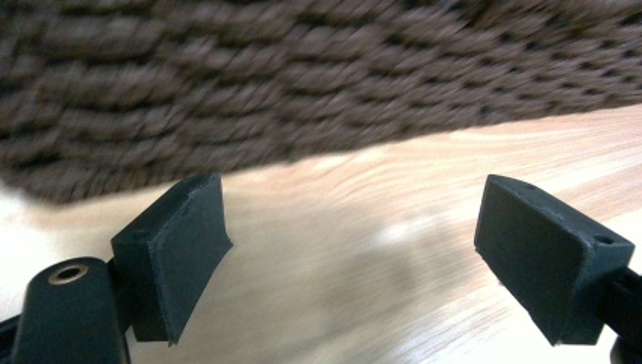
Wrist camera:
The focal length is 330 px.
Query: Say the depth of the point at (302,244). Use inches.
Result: 4.4 inches or so.
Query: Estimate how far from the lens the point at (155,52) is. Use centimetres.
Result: Its depth is about 7.7 centimetres.
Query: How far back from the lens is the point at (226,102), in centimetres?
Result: 9.7 centimetres, roughly.
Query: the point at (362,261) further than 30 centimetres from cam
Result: no
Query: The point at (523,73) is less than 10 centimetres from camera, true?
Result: no
